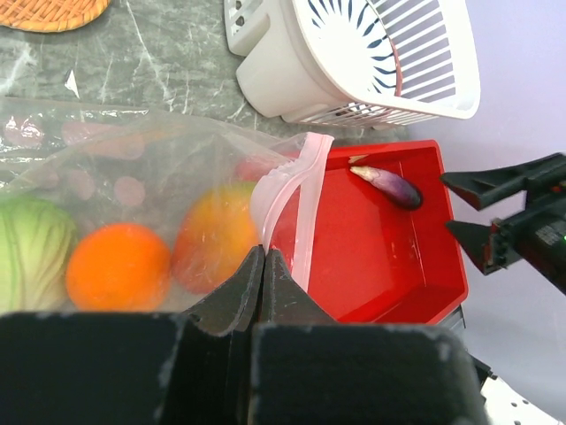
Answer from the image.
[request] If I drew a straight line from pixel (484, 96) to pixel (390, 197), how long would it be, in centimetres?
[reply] 26.8 centimetres
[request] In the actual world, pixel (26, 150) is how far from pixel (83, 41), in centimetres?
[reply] 12.5 centimetres
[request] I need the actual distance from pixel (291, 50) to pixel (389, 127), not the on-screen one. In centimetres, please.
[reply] 31.3 centimetres
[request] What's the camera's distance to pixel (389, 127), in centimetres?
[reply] 60.0 centimetres
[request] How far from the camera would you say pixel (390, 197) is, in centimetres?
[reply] 60.5 centimetres
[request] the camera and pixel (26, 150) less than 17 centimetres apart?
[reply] No
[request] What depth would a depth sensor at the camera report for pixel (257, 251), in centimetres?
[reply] 13.6 centimetres
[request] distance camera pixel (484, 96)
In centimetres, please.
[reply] 63.9 centimetres
